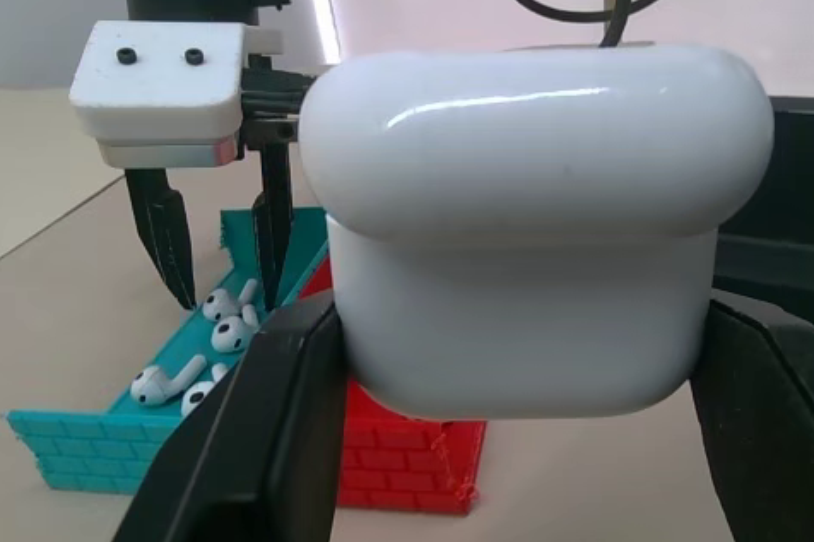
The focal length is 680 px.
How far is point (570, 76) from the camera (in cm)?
6.8
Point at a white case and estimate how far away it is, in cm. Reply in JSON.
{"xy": [529, 223], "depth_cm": 7.1}
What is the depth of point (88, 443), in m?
0.214
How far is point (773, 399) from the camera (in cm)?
7.1
